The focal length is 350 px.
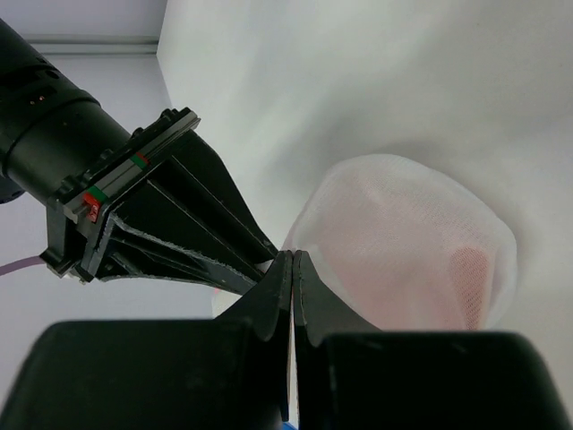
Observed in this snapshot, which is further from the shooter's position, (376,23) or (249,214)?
(376,23)

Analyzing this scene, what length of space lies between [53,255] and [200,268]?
0.292 feet

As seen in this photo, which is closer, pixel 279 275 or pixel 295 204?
pixel 279 275

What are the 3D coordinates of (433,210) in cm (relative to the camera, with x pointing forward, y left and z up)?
(21.1, -8.6, 0.3)

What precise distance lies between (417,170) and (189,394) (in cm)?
20.8

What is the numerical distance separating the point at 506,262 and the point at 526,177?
1.93 inches

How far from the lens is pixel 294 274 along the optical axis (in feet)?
0.37

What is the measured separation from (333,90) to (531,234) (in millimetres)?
186

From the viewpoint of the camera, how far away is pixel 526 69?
178 millimetres

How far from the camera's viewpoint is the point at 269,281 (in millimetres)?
106

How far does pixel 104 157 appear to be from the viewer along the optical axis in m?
0.15

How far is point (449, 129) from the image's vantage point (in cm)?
22.0

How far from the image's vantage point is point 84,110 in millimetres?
169

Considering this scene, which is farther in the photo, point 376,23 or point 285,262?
point 376,23

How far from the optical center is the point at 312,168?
35.2 cm

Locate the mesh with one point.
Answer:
[466,269]

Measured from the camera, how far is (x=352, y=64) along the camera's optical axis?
27.5 centimetres

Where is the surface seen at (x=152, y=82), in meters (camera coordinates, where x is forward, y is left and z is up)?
(0.714, 0.285, 0.273)
